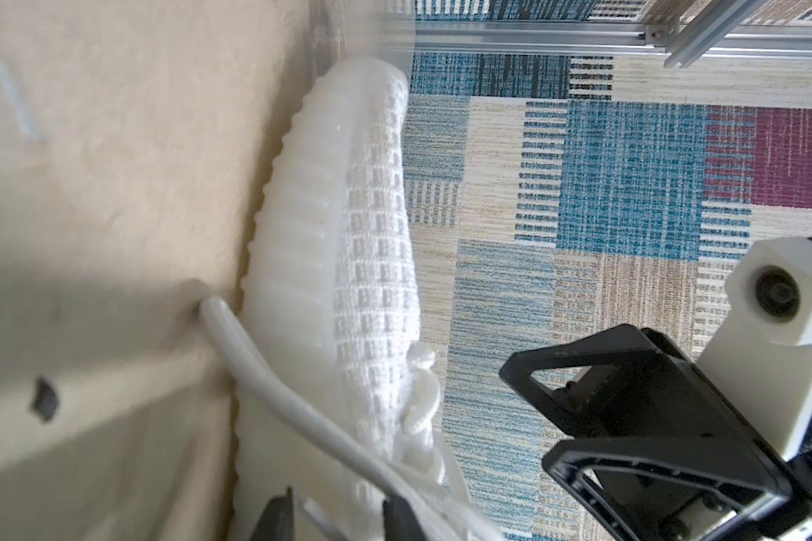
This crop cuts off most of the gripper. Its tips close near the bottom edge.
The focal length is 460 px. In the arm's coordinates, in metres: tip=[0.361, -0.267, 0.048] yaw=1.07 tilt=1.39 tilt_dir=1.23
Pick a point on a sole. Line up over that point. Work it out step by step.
Sole: pixel (299, 261)
Where the gripper would land: (186, 504)
Error right in the image ≈ 0.029 m
Error up in the image ≈ 0.043 m
Image right, in the arm's axes = (cos(yaw), sin(yaw)) = (cos(1.07), sin(1.07)) = (0.480, 0.877)
Image up, in the arm's axes = (-sin(yaw), cos(yaw)) = (-0.877, 0.480)
Move = error right * image right + error up * image up = 0.029 * (0.480, 0.877) + 0.043 * (-0.877, 0.480) = (-0.024, 0.046) m
Goal = tip + move = (0.361, -0.267) + (-0.024, 0.046) = (0.337, -0.221) m
Distance to move = sqrt((-0.024)^2 + 0.046^2) = 0.052 m
Lined up before the move (within 0.02 m)? 0.052 >= 0.02, so no
